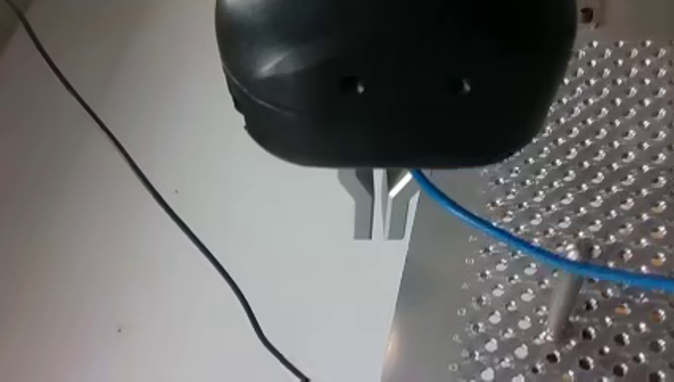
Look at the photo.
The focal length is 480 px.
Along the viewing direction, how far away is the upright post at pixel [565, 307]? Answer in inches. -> The upright post at pixel [565, 307] appears at a camera distance of 11 inches.
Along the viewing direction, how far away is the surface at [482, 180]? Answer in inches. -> The surface at [482, 180] appears at a camera distance of 16 inches.
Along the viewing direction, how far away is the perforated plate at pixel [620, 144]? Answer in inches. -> The perforated plate at pixel [620, 144] appears at a camera distance of 15 inches.
